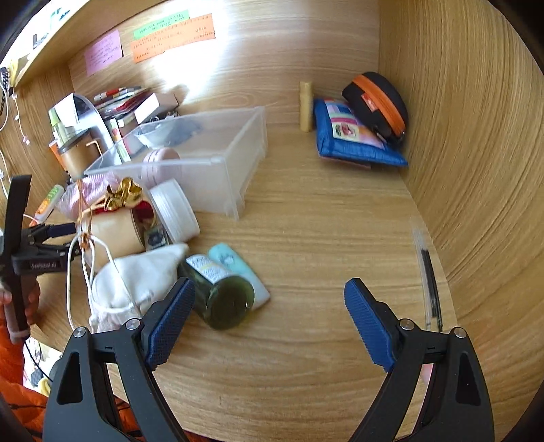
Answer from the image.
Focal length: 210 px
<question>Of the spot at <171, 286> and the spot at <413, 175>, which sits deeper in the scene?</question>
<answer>the spot at <413, 175></answer>
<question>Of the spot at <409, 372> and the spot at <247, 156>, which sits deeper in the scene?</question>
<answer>the spot at <247, 156></answer>
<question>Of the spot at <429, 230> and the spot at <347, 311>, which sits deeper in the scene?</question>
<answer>the spot at <429, 230></answer>
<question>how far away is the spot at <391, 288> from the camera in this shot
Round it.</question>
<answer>17 centimeters</answer>
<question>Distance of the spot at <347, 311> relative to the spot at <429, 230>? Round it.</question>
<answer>15 centimeters</answer>
